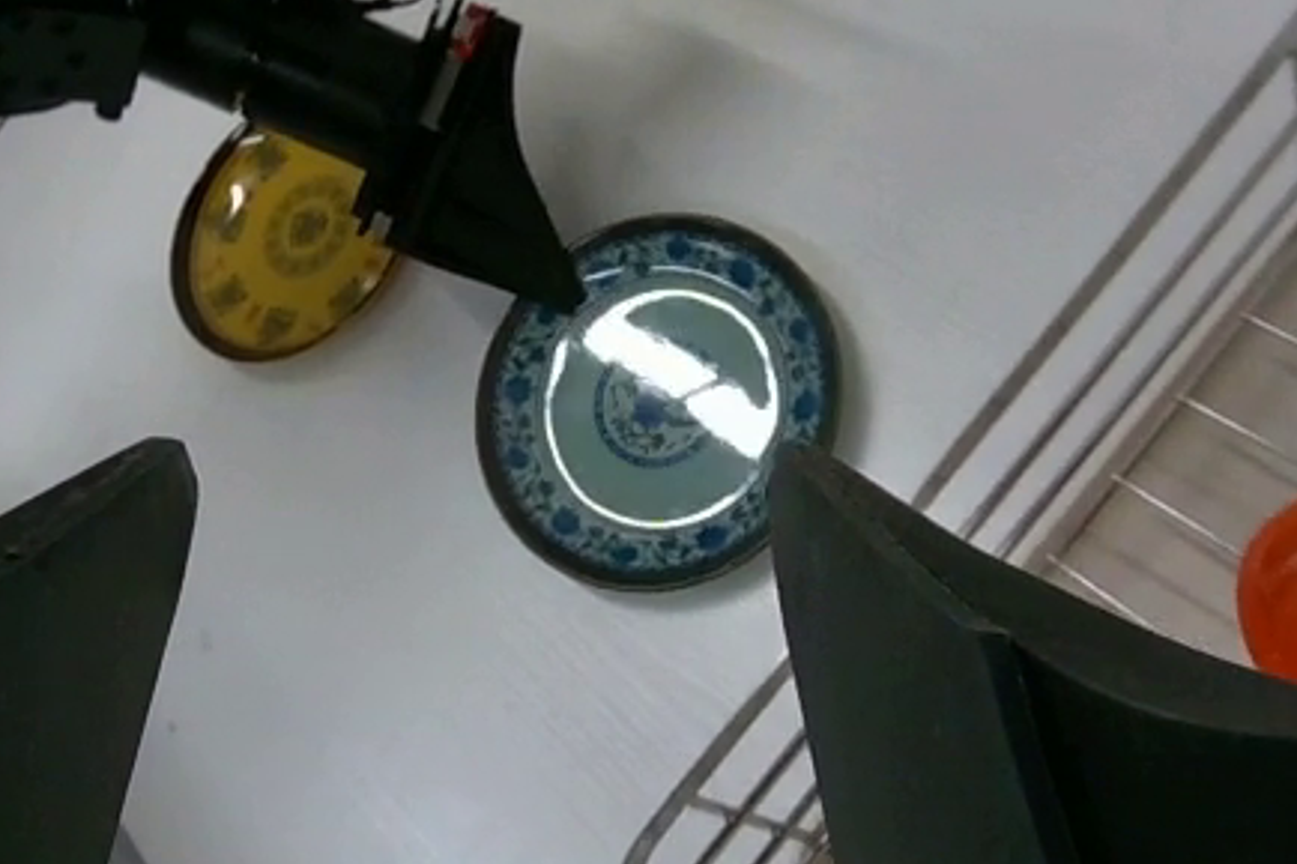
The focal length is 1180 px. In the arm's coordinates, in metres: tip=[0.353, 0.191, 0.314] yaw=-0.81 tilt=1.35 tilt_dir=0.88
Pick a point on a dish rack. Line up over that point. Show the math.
Dish rack: at (1244, 324)
Spot straight below the gripper: (912, 723)
Offset right in the picture ≈ 0.122 m
Offset up in the picture ≈ 0.109 m
Picture right, in the arm's axes = (cos(yaw), sin(yaw)) = (cos(-0.81), sin(-0.81)) = (0.689, -0.724)
Picture up, in the arm's axes = (-sin(yaw), cos(yaw)) = (0.724, 0.689)
Move = offset right × picture right + offset up × picture up = 0.122 × (0.689, -0.724) + 0.109 × (0.724, 0.689) = (0.163, -0.013) m
Goal = tip + move = (0.353, 0.191) + (0.163, -0.013) = (0.516, 0.178) m
Length of the move = √(0.163² + (-0.013)²) = 0.164 m
Lined up to begin with (within 0.02 m)? 0.164 ≥ 0.02, so no
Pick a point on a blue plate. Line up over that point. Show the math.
Blue plate: at (638, 414)
Spot straight below the gripper: (912, 723)
Offset right in the picture ≈ -0.089 m
Offset up in the picture ≈ 0.122 m
Picture right, in the arm's axes = (cos(yaw), sin(yaw)) = (cos(-0.81), sin(-0.81)) = (0.689, -0.724)
Picture up, in the arm's axes = (-sin(yaw), cos(yaw)) = (0.724, 0.689)
Move = offset right × picture right + offset up × picture up = -0.089 × (0.689, -0.724) + 0.122 × (0.724, 0.689) = (0.027, 0.148) m
Goal = tip + move = (0.353, 0.191) + (0.027, 0.148) = (0.380, 0.339) m
Length of the move = √(0.027² + 0.148²) = 0.150 m
Lined up to begin with (within 0.02 m)? 0.150 ≥ 0.02, so no
